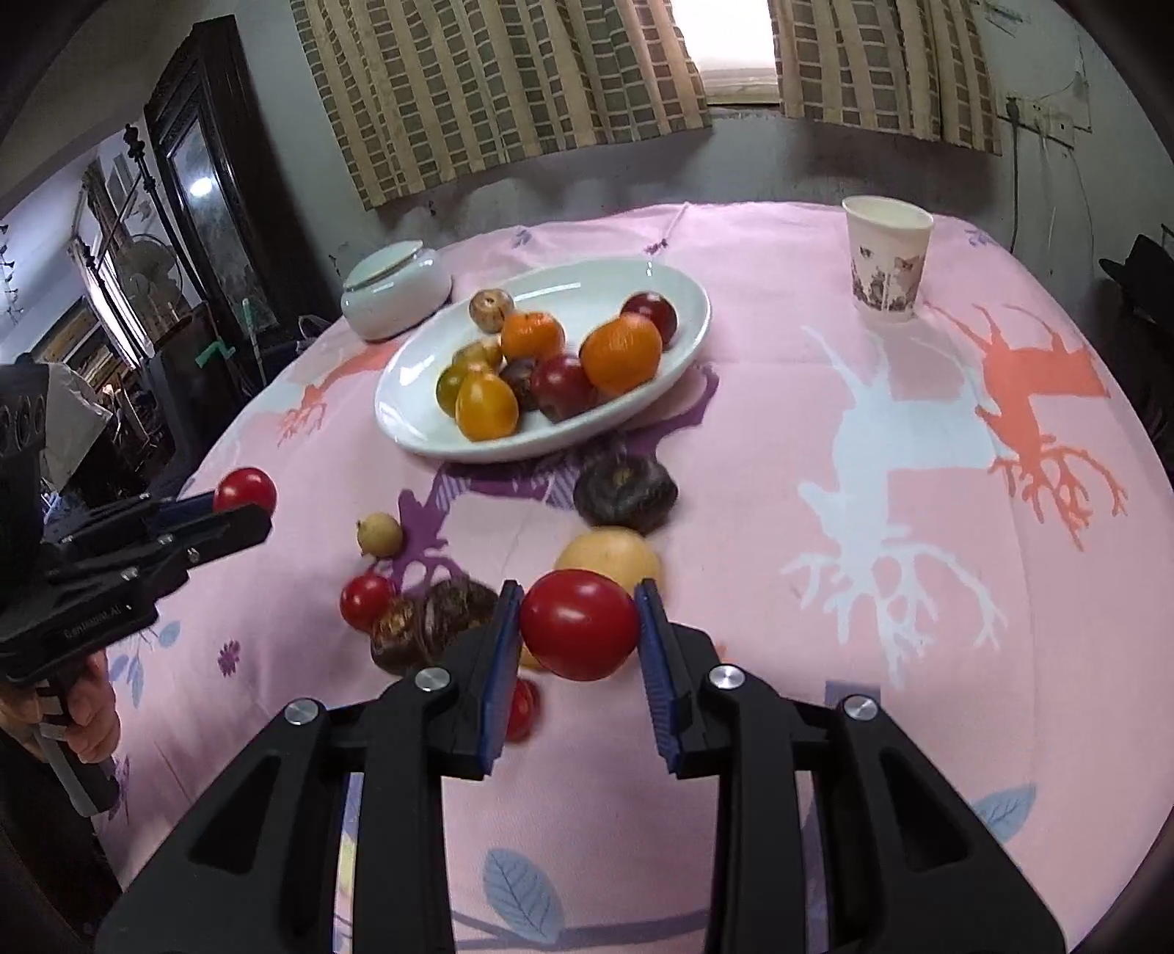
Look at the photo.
What's the grasp width for the red cherry tomato @ (577, 621)?
Options: 2.4 inches | 1.1 inches
1.1 inches
Guess how far the paper cup @ (886, 230) is from the lens.
Options: 4.2 inches | 8.4 inches
8.4 inches
Who's farther from the camera here, the red cherry tomato @ (577, 621) or the large yellow fruit @ (617, 555)?
Options: the red cherry tomato | the large yellow fruit
the large yellow fruit
